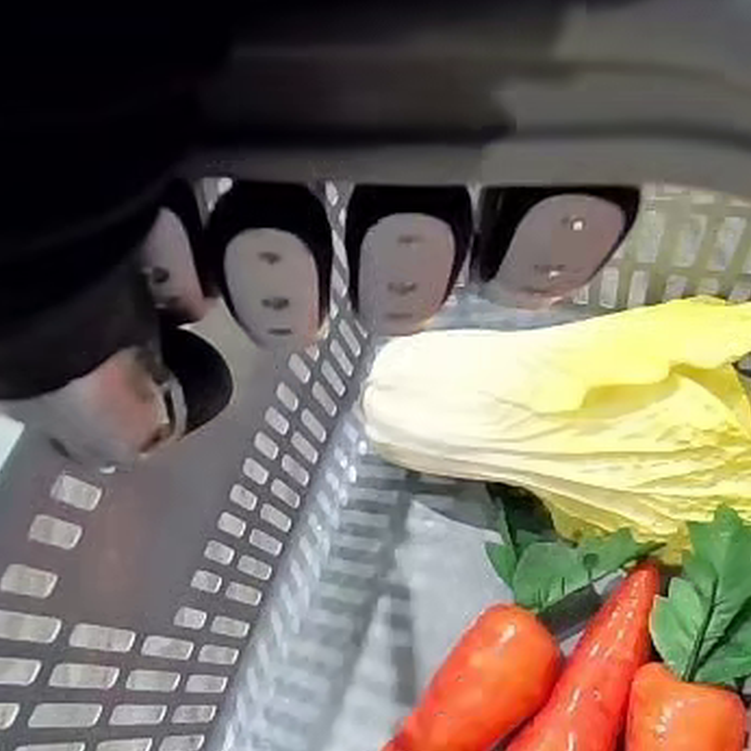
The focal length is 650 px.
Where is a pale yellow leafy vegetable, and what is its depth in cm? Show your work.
Position in the image: (619, 415)
Endpoints: (576, 323), (579, 534)
Span in pixels = sqrt((579 - 576)^2 + (534 - 323)^2) = 211 px
Real span ≈ 9.0 cm
Distance = focal length * real span / span in pixels = 650 * 9.0 / 211 = 27.7 cm
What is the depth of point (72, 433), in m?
0.09
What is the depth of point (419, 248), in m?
0.09
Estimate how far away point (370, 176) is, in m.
0.07
